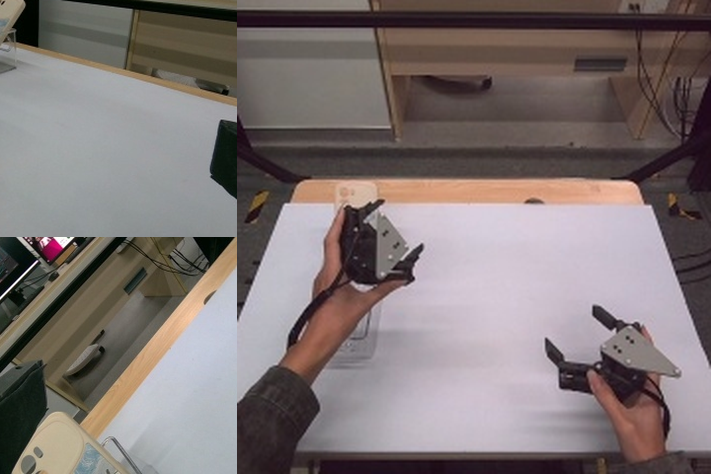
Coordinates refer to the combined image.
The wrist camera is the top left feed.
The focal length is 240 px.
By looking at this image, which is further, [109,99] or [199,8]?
[199,8]

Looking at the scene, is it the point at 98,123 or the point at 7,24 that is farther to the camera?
the point at 7,24

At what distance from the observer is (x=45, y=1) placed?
1.626 m

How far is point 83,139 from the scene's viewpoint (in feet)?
0.891

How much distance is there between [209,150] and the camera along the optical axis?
291 millimetres

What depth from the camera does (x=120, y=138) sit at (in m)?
0.286

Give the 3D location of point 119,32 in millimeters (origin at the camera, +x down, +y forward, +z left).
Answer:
(-545, 1499, 0)

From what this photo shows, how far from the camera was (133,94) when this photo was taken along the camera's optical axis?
0.400 m

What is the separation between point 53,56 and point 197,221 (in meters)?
0.491

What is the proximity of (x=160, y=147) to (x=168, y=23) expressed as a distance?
127.8cm

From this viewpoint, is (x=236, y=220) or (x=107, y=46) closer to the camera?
(x=236, y=220)

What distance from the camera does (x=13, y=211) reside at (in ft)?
0.582

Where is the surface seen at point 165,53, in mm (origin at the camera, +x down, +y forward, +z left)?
(-392, 1485, -279)

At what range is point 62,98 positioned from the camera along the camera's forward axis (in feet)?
1.165

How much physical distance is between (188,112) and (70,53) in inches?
58.35

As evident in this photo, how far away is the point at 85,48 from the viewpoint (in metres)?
1.633

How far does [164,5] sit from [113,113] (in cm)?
89.6

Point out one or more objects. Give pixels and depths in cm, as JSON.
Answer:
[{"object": "table", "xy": [95, 147], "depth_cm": 26.3}]
